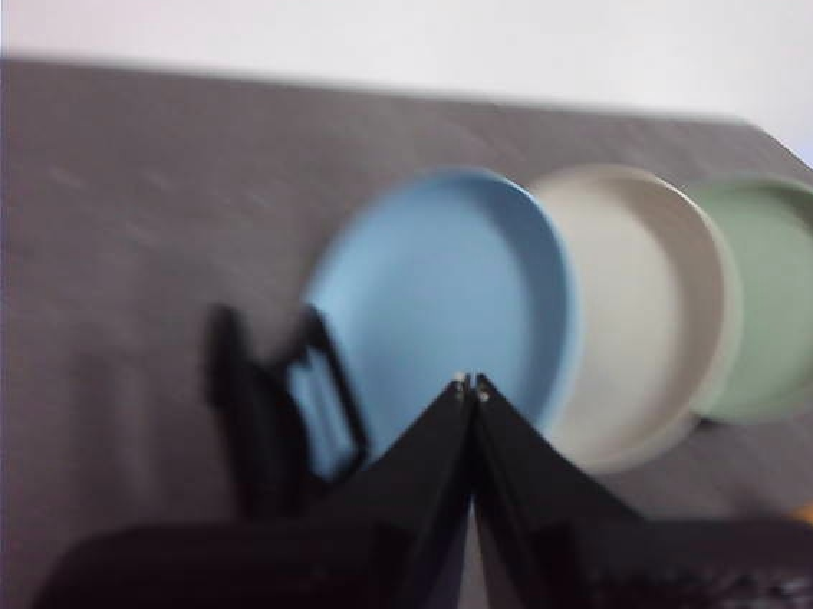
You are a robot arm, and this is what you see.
**Question:** Which is closer to the gripper's fingertips, the pale green plate @ (x=809, y=270) or the blue plate @ (x=448, y=279)?
**Answer:** blue plate

